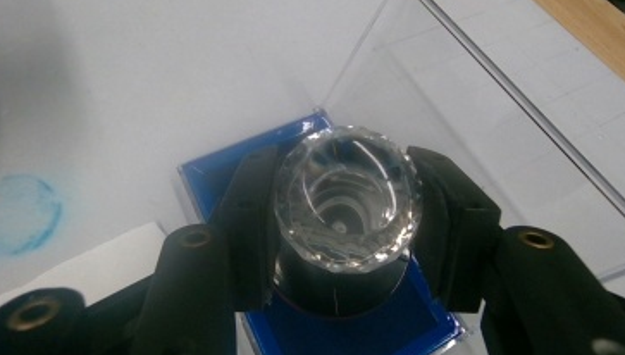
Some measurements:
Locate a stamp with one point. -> [346, 193]
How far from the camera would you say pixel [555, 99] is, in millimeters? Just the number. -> 256
